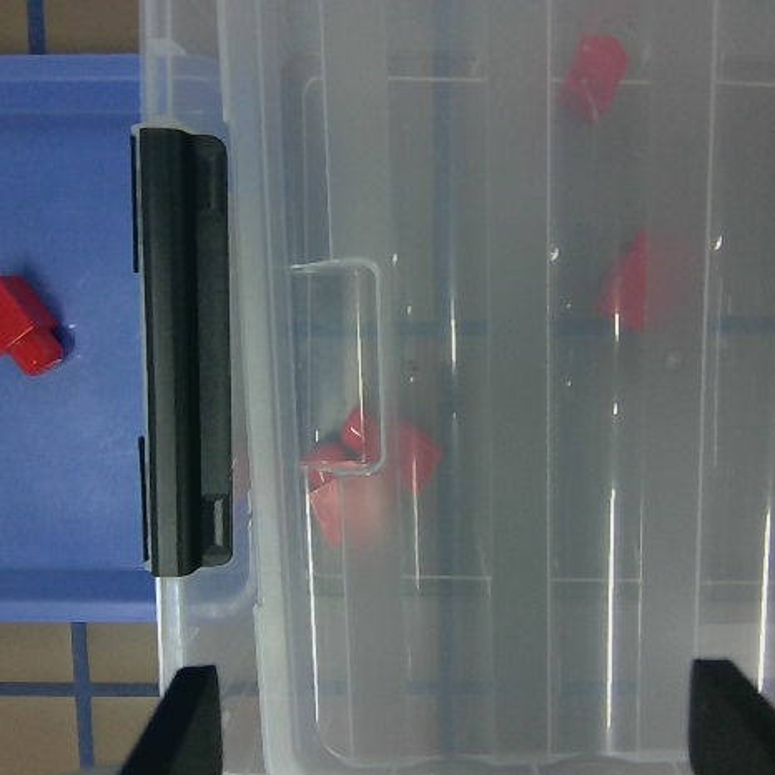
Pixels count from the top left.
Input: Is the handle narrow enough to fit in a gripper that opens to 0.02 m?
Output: No.
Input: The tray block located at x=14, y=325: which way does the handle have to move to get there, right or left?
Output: Left.
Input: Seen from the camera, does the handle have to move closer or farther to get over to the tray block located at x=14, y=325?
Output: Farther.
